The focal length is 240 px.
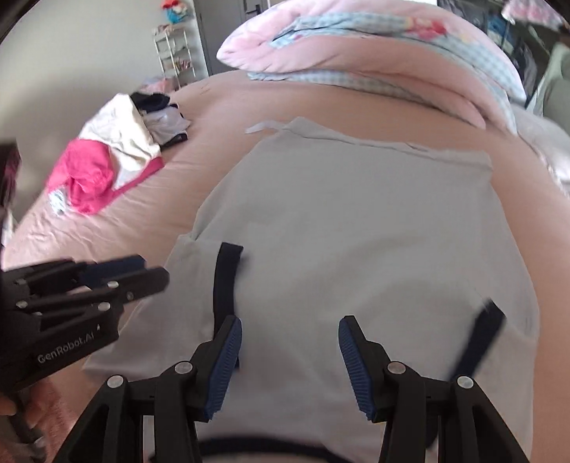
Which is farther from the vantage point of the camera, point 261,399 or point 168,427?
point 261,399

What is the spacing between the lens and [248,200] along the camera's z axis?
0.263 metres

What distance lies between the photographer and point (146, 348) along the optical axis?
148mm

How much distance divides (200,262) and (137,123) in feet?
1.287

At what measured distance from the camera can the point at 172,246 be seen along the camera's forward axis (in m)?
0.240

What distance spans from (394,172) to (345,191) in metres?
0.085

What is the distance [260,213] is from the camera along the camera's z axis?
9.71 inches

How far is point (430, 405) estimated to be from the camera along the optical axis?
53 mm

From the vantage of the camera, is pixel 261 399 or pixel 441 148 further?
pixel 441 148

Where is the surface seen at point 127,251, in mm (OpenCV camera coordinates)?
(-186, 18, 243)

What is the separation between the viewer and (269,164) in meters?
0.315

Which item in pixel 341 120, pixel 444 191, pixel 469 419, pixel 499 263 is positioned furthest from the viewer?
pixel 341 120

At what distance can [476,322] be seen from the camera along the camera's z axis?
0.128 m

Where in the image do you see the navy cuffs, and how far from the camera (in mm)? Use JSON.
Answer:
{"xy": [225, 280], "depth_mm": 182}

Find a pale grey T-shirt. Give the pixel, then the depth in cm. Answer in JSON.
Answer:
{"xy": [363, 236], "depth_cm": 20.9}

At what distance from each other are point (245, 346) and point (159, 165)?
364 mm

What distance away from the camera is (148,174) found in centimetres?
37.0

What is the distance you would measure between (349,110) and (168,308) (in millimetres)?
513

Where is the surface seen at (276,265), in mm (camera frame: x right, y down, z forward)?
(-7, 27, 194)
